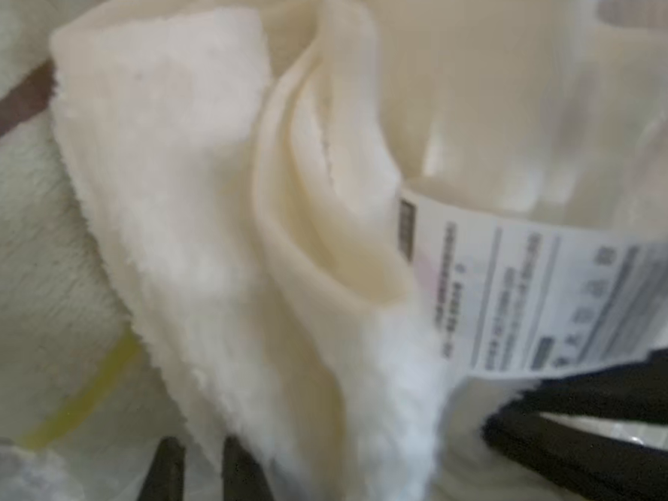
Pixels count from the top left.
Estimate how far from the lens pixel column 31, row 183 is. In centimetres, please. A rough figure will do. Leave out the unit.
9
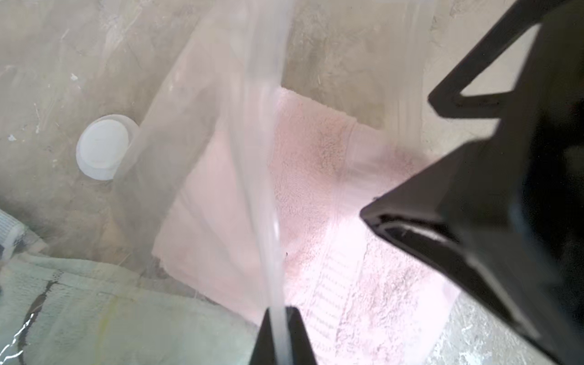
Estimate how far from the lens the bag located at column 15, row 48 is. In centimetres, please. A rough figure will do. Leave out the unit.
29
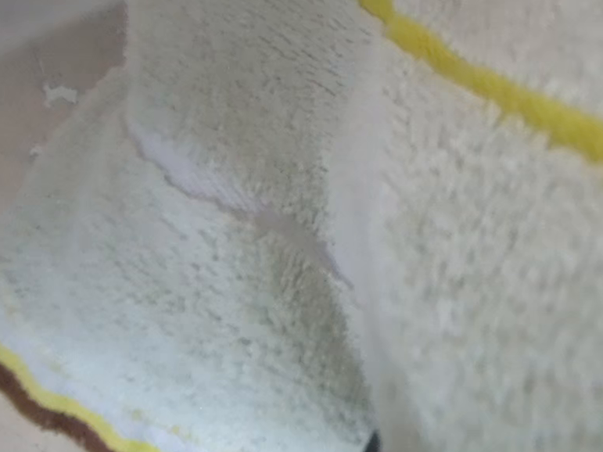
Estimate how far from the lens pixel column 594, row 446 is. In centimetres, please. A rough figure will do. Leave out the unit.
6
